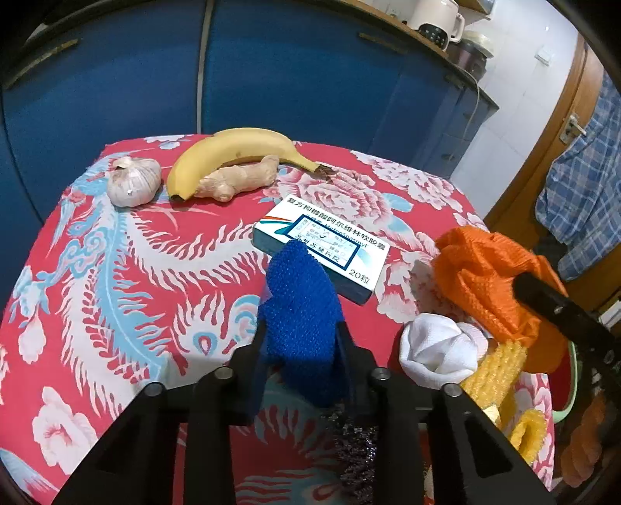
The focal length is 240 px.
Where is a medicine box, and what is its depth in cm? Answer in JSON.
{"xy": [322, 249], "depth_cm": 15.5}
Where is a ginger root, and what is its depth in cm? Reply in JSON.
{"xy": [241, 179], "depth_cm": 18.9}
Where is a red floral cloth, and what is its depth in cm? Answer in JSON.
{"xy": [128, 280], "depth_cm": 13.1}
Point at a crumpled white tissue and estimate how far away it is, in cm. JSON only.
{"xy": [439, 350], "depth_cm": 10.5}
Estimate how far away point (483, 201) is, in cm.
97.9
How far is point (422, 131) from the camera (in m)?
0.663
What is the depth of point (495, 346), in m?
0.097
